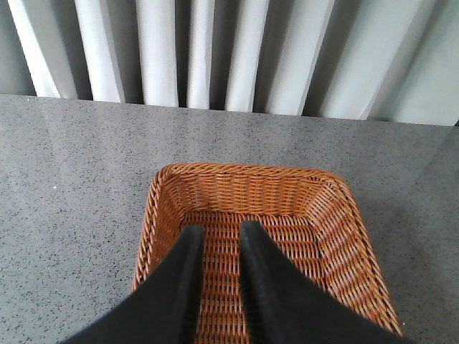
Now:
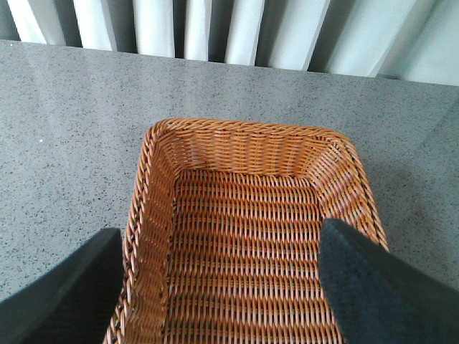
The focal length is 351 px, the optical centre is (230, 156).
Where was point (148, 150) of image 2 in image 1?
[155, 193]
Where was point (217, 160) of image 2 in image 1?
[219, 202]
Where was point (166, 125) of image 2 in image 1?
[171, 170]
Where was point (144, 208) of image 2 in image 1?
[152, 249]
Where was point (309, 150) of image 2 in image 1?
[305, 190]
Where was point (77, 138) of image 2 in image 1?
[88, 184]
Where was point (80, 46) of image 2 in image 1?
[91, 99]
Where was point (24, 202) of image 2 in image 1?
[38, 246]
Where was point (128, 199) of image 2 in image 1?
[136, 241]
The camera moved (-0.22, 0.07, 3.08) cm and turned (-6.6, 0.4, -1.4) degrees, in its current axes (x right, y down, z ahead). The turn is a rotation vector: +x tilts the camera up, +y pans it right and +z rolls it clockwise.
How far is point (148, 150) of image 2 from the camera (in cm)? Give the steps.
In image 1: (155, 193)
Lens distortion: small
Corrected for the turn = (155, 193) rotated by (6.6, -0.4, 1.4) degrees = (152, 151)
Parallax in x = 152 - 148 = 4 px, too small to triangulate
Depth by eye ≈ 37.8 cm
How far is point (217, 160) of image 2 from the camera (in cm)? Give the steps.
In image 1: (219, 202)
Lens distortion: small
Corrected for the turn = (219, 202) rotated by (6.6, -0.4, 1.4) degrees = (216, 161)
Parallax in x = 216 - 217 = -1 px, too small to triangulate
Depth by eye ≈ 43.2 cm
